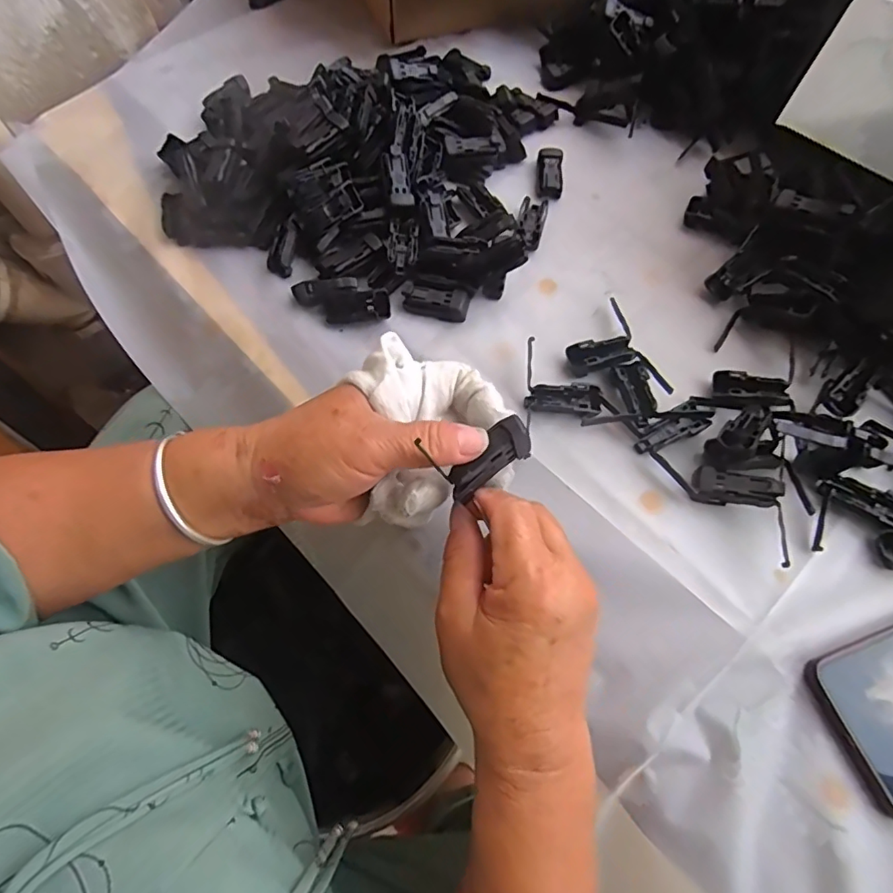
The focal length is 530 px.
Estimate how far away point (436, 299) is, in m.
0.378
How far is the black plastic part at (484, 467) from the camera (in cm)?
26.1
